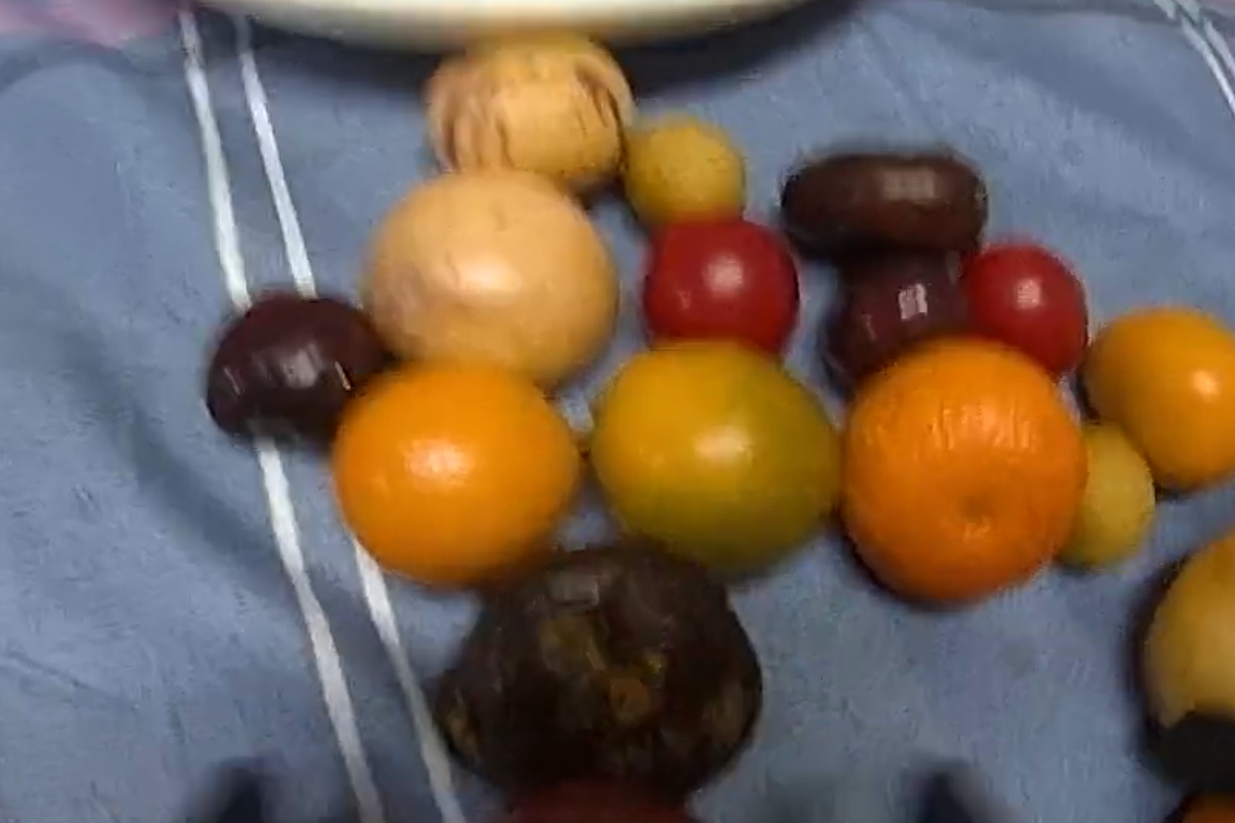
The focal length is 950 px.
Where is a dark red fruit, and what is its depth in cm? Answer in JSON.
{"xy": [1029, 303], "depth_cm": 16.8}
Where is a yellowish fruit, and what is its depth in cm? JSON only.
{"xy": [1114, 513], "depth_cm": 15.7}
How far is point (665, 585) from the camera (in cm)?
13.7
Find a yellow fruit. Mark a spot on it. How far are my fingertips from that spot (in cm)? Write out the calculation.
Where the fingertips would meet: at (586, 759), depth ~ 13.1 cm
Yellow fruit: at (712, 457), depth ~ 14.1 cm
Ahead = object depth - fingertip depth = 14.1 - 13.1 = 1.0 cm
Right of the fingertips ~ 1.9 cm
Down from the fingertips ~ -4.3 cm
Total distance = sqrt(ahead**2 + right**2 + down**2) = sqrt(1.0**2 + 1.9**2 + (-4.3)**2) = 4.8 cm
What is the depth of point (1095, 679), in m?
0.163
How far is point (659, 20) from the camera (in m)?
0.177
